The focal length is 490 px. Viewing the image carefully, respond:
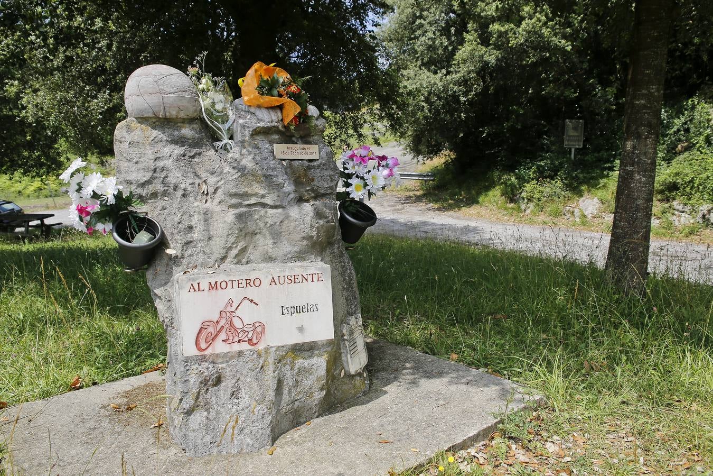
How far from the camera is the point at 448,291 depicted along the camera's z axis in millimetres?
4953

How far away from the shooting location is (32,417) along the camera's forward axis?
2906 millimetres

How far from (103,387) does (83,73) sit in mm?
9864

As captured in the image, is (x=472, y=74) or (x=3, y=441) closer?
(x=3, y=441)

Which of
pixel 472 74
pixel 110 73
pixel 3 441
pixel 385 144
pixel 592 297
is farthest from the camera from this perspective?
pixel 385 144

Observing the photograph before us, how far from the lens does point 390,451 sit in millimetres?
2471

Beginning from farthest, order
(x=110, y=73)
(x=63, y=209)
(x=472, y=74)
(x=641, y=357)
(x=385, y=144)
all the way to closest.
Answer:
(x=385, y=144), (x=63, y=209), (x=472, y=74), (x=110, y=73), (x=641, y=357)

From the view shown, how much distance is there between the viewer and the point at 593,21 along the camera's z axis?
5.39 metres

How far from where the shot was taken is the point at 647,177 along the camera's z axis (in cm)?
413

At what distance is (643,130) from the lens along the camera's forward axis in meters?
4.10

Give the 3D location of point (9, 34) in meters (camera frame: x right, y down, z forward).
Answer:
(-6.39, -3.74, 8.97)

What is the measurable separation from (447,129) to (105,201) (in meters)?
14.0

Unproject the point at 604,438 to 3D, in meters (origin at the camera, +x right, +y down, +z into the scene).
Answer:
(1.37, 1.10, 2.68)

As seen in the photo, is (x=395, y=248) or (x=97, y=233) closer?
(x=395, y=248)

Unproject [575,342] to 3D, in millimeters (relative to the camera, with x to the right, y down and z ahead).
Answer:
(1654, 790, 3668)

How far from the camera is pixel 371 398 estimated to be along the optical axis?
9.95ft

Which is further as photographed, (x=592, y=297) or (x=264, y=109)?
(x=592, y=297)

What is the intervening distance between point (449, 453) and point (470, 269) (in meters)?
3.19

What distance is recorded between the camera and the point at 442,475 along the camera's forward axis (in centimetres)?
232

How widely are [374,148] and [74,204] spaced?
28.0 meters

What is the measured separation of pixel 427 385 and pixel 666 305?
2360mm

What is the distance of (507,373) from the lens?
3.37 m

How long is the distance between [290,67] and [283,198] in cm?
682
